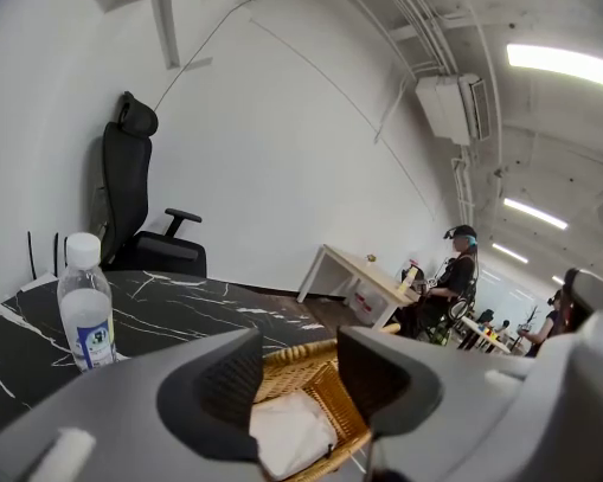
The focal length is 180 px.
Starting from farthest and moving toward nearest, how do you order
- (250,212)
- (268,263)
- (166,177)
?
1. (268,263)
2. (250,212)
3. (166,177)

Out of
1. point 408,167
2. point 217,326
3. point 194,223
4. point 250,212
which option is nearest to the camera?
point 217,326

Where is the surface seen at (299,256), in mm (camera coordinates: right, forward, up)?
(-23, 1776, -155)

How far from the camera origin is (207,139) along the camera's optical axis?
3.292ft

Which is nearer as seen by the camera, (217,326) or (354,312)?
(217,326)

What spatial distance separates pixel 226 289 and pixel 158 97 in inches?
48.48

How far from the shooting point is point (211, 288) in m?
0.409

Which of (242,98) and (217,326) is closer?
(217,326)

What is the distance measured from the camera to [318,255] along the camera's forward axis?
1.890 m

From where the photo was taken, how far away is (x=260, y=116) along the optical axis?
3.623 feet

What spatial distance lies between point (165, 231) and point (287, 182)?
1.005 m

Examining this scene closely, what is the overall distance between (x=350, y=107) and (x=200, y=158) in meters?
1.367

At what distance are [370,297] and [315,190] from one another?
161.1 cm

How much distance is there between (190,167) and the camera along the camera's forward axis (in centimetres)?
101.8

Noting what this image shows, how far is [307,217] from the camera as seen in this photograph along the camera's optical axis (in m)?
1.642

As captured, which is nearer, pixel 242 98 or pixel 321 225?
pixel 242 98

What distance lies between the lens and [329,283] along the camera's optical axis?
7.311 ft

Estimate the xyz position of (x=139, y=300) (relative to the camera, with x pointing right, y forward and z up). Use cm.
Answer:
(-30.0, 25.1, -11.0)

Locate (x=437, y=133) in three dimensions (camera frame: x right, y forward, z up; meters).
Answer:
(1.831, 1.840, 1.443)

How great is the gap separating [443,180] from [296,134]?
125.73 inches

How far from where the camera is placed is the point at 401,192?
7.323 feet

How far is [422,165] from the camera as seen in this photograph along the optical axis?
2.292 m

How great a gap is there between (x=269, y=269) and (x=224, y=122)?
1.273m
